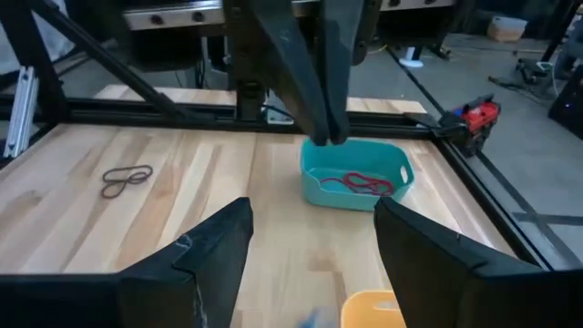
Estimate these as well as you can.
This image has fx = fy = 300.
(1) Is the gap between the fingertips and the teal basket seen at (x=373, y=158) smaller than 0.7 m?
Solution: Yes
(2) left/right distance from the fingertips to the yellow basket seen at (x=371, y=311)
Solution: 0.062 m to the right
(3) With 0.2 m more along my pointing direction, would I still be short of the yellow basket seen at (x=371, y=311)?
Solution: No
(4) From the camera's perspective on the wrist, up or down to point at the yellow basket seen at (x=371, y=311)?
Solution: Down
